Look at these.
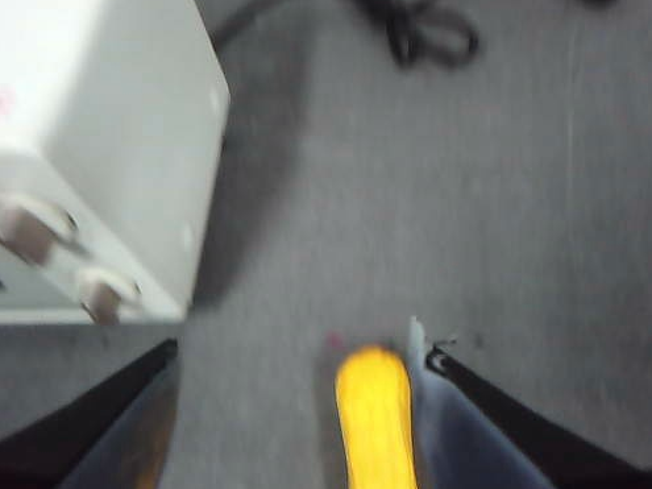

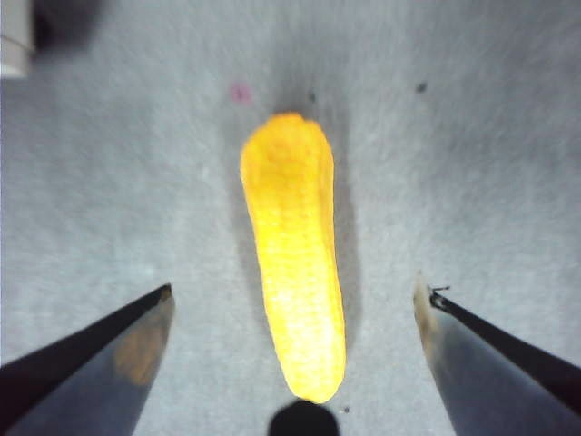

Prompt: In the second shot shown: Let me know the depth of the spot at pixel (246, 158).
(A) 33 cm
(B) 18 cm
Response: (B)

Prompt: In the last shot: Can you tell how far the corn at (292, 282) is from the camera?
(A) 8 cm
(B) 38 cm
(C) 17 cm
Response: (C)

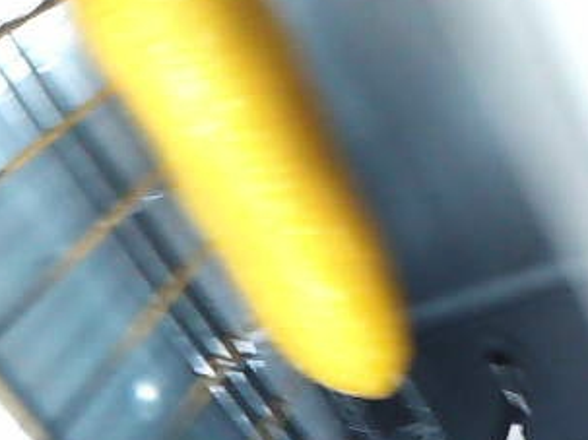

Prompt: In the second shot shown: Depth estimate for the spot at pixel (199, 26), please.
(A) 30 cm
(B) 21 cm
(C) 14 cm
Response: (B)

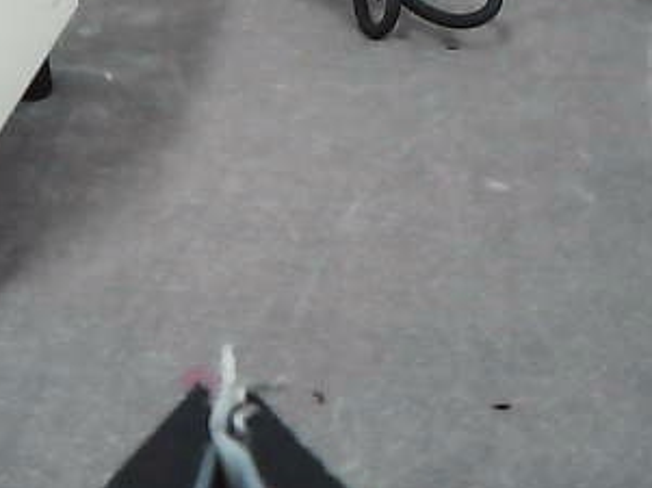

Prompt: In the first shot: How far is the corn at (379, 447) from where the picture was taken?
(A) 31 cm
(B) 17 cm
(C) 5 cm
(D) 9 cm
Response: (A)

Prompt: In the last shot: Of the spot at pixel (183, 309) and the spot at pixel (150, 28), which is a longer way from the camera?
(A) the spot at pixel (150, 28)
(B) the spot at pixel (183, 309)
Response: (A)

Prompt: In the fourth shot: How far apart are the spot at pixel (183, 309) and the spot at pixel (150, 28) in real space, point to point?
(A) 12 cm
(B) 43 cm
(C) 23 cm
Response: (C)

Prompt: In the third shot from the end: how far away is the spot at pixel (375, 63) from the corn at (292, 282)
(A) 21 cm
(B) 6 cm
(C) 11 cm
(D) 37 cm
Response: (C)

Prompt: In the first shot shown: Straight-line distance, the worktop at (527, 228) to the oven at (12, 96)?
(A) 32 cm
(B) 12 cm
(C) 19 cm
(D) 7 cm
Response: (A)

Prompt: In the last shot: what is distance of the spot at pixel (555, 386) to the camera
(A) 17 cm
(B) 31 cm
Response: (B)

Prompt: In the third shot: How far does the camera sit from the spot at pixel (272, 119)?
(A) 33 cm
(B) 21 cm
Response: (B)

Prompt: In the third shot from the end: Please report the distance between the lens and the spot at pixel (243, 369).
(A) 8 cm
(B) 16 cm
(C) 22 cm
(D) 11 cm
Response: (C)

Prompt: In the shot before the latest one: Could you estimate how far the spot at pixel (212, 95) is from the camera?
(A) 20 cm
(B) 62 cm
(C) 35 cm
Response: (A)

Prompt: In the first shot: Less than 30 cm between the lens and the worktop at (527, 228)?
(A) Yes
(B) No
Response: (B)

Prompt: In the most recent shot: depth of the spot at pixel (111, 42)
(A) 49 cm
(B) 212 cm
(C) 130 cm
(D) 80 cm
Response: (A)

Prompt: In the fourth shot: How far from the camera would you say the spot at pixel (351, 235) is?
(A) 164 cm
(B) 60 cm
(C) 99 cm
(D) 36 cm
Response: (D)

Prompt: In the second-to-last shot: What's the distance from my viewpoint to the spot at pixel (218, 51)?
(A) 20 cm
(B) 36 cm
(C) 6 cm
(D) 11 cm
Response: (A)

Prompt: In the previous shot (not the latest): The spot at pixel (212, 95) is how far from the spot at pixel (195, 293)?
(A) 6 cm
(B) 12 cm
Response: (B)

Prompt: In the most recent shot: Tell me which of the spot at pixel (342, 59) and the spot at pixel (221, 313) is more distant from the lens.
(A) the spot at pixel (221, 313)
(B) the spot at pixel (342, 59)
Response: (B)

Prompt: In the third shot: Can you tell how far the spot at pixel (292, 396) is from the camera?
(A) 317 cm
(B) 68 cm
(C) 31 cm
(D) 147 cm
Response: (C)

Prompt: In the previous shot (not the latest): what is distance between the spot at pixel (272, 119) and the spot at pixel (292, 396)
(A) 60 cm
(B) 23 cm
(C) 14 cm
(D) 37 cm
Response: (C)

